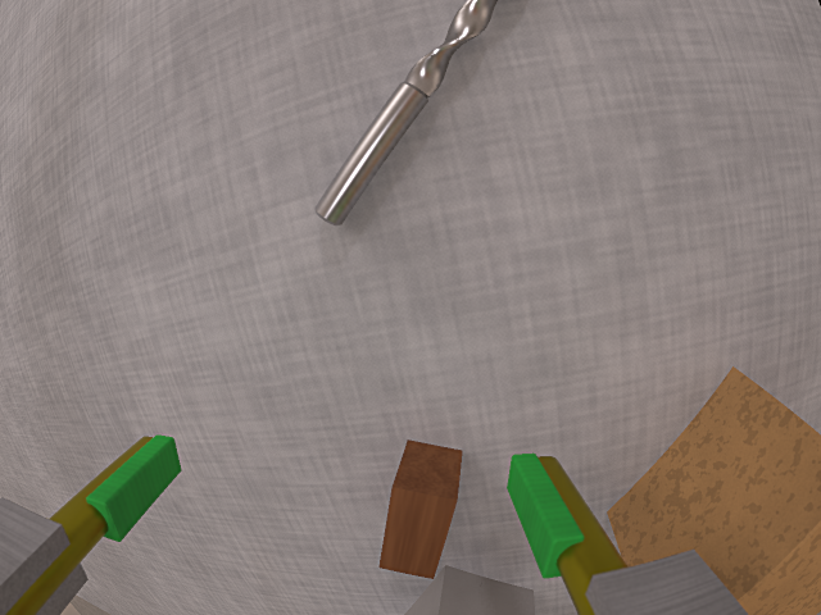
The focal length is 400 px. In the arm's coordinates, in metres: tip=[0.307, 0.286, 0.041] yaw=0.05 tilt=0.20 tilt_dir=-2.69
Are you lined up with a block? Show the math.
Block: pixel (421, 509)
Where the gripper would land: (371, 405)
Offset right in the picture ~ 0.023 m
Offset up in the picture ~ -0.021 m
Picture right, in the arm's axes = (cos(yaw), sin(yaw)) = (cos(0.05), sin(0.05)) = (0.999, 0.050)
Picture up, in the arm's axes = (-sin(yaw), cos(yaw)) = (-0.050, 0.999)
Move = offset right * picture right + offset up * picture up = 0.023 * (0.999, 0.050) + (-0.021) * (-0.050, 0.999) = (0.024, -0.020) m
Goal = tip + move = (0.307, 0.286) + (0.024, -0.020) = (0.331, 0.266) m
Distance to move = sqrt(0.024**2 + (-0.020)**2) = 0.031 m
Lined up (within 0.02 m)? 0.031 >= 0.02, so no
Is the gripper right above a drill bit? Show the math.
Drill bit: pixel (399, 114)
Where the gripper would land: (371, 405)
Offset right in the picture ~ 0.010 m
Offset up in the picture ~ 0.097 m
Picture right, in the arm's axes = (cos(yaw), sin(yaw)) = (cos(0.05), sin(0.05)) = (0.999, 0.050)
Picture up, in the arm's axes = (-sin(yaw), cos(yaw)) = (-0.050, 0.999)
Move = offset right * picture right + offset up * picture up = 0.010 * (0.999, 0.050) + 0.097 * (-0.050, 0.999) = (0.005, 0.097) m
Goal = tip + move = (0.307, 0.286) + (0.005, 0.097) = (0.312, 0.383) m
Distance to move = sqrt(0.005**2 + 0.097**2) = 0.097 m
Lined up (within 0.02 m)? 0.097 >= 0.02, so no
